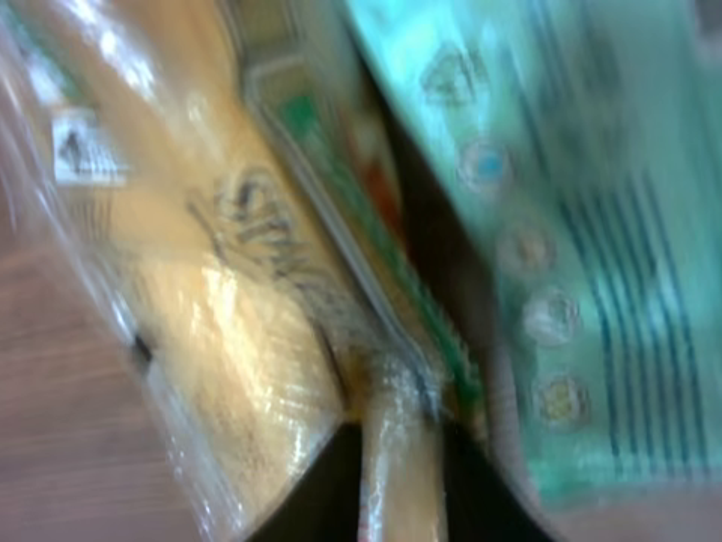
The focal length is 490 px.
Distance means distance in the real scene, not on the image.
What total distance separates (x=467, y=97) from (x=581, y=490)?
3.43 inches

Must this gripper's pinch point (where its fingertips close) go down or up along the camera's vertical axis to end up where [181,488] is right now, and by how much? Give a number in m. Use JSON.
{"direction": "down", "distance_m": 0.053}

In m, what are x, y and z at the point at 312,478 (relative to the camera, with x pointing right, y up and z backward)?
(-0.007, -0.029, -0.069)

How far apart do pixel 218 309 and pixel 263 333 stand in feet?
0.050

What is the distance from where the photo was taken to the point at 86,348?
181mm

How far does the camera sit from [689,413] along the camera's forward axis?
9.3 cm

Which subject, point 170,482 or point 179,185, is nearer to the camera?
point 179,185

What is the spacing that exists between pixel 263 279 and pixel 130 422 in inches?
4.35

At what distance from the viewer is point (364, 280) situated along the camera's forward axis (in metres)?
0.112

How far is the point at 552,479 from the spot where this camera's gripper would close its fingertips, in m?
0.038

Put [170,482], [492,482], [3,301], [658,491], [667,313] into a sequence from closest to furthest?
1. [492,482]
2. [667,313]
3. [658,491]
4. [3,301]
5. [170,482]

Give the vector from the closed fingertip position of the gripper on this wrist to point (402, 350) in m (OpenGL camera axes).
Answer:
(0.001, 0.017, -0.014)

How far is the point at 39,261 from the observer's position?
0.552ft

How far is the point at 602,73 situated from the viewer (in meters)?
0.081

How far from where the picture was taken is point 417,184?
12.4 centimetres

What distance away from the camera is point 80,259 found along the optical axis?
0.162 meters

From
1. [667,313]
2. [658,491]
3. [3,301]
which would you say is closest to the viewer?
[667,313]

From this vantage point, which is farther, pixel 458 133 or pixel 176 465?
pixel 176 465

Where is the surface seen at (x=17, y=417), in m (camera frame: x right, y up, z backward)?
(-0.140, -0.060, -0.210)

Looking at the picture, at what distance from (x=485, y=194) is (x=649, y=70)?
36 mm

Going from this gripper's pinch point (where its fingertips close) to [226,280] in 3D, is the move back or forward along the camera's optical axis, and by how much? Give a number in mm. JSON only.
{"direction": "forward", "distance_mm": 34}

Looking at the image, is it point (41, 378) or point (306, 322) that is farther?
point (41, 378)

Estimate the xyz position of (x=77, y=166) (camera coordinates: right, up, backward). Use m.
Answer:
(-0.077, 0.029, -0.139)

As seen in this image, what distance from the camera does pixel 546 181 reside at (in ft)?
0.298

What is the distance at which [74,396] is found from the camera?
19.4cm

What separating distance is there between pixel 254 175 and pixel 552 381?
0.262 feet
